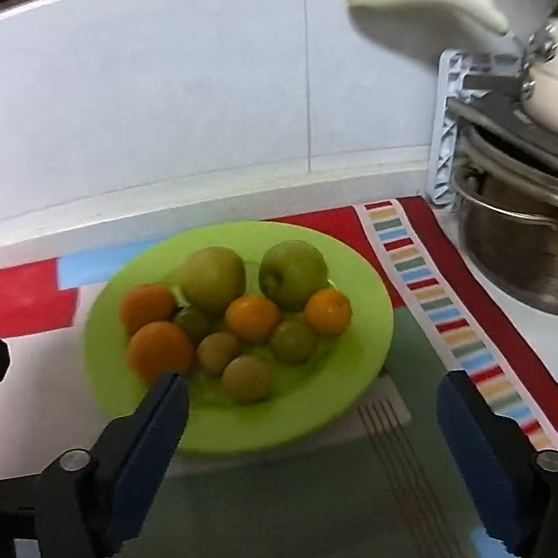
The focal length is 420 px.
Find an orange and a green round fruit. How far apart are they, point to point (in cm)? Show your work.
Orange: pixel (251, 316), depth ~ 26.2 cm
Green round fruit: pixel (293, 340), depth ~ 25.4 cm
Gap across the image ~ 3.0 cm
Depth gap = 26.2 - 25.4 = 0.8 cm
Distance = sqrt(gap across the image**2 + depth gap**2) = sqrt(3.0**2 + 0.8**2) = 3.1 cm
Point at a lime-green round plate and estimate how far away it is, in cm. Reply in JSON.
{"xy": [312, 393], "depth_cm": 23.7}
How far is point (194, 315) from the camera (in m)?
0.270
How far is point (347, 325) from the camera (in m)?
0.266
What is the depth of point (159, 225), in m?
0.361
